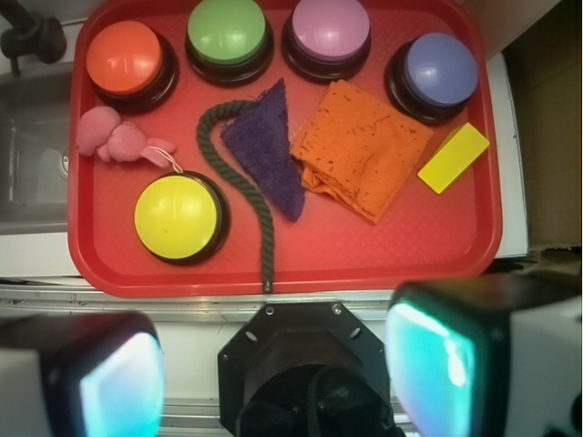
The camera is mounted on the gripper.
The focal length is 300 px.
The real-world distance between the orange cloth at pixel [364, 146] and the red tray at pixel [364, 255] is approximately 0.102 m.
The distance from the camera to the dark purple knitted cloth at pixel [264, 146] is 0.274 m.
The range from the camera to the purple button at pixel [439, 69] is 0.258 m.
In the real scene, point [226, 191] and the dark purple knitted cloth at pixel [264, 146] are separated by 0.056 m, point to point.
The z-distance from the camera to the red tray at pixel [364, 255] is 0.285 m.
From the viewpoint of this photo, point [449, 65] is 0.258 m away.
